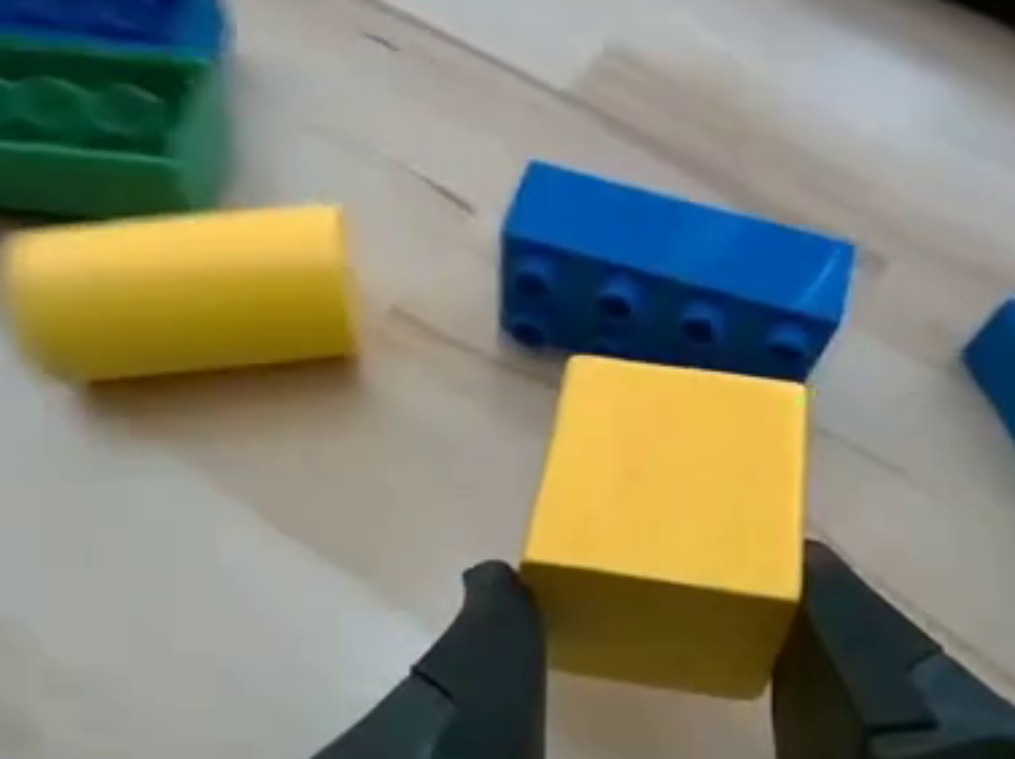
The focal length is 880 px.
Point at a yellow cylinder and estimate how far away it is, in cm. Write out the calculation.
Position in the image: (181, 286)
Edge pixels: (2, 311), (353, 278)
Size in pixels = √((353 - 2)² + (311 - 278)²) = 353 px
True size ≈ 6.4 cm
Distance from the camera = focal length × true size / size in pixels = 880 × 6.4 / 353 = 16.0 cm
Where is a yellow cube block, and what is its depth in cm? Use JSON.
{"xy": [666, 504], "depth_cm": 9.7}
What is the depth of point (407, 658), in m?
0.159
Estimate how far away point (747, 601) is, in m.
0.092
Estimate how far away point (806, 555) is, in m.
0.098
